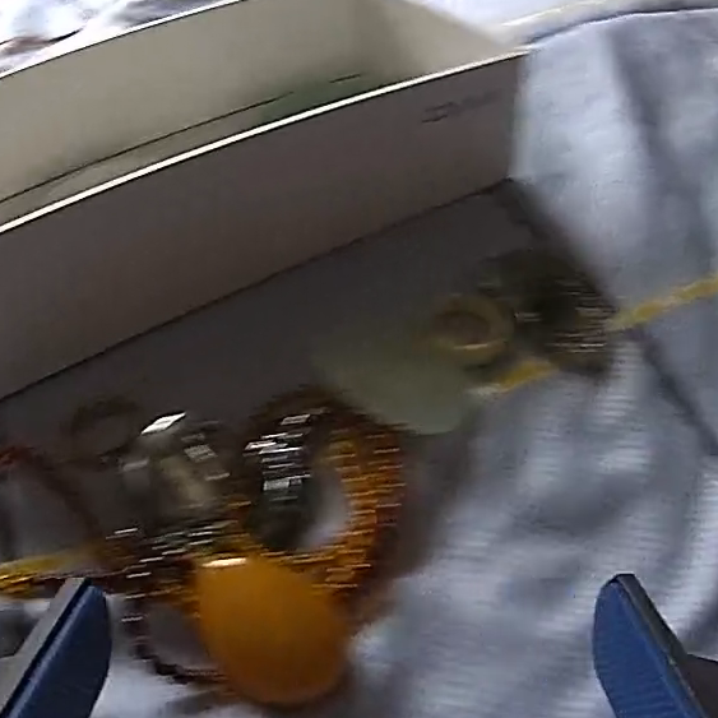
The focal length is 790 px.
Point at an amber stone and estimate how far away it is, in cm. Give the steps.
Position in the image: (276, 630)
Endpoints: (197, 625), (349, 639)
Size in the image = √((349 − 197)² + (639 − 625)²) = 153 px
Actual size ≈ 2.8 cm
Distance = focal length × actual size / size in the image = 790 × 2.8 / 153 = 14.5 cm
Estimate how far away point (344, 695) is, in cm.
13.9
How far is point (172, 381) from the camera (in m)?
0.191
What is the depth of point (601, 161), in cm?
24.7
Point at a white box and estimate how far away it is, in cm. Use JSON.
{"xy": [64, 204], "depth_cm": 16.4}
